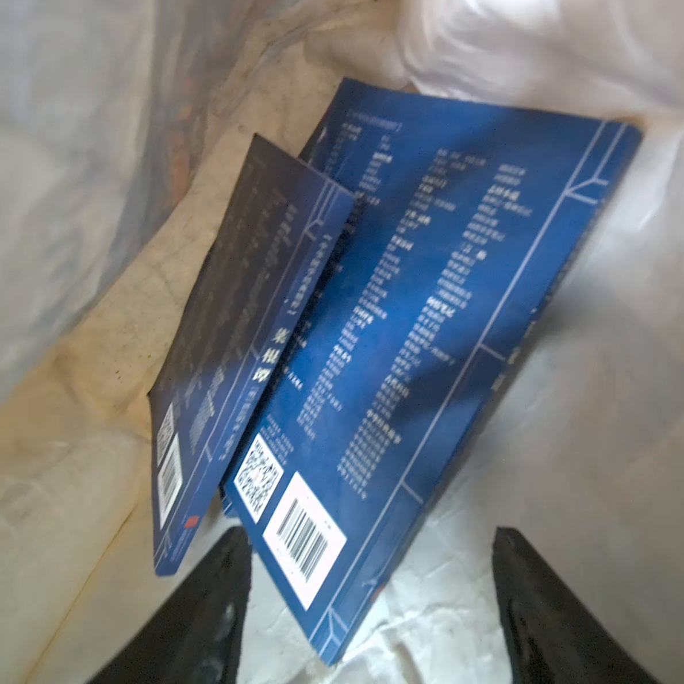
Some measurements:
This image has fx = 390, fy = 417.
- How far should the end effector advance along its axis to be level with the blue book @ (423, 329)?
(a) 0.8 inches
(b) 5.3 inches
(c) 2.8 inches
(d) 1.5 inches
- (c) 2.8 inches
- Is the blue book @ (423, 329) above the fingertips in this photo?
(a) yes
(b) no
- (a) yes
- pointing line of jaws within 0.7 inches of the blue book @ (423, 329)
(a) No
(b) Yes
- (a) No
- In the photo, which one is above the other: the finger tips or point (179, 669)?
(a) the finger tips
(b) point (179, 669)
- (a) the finger tips
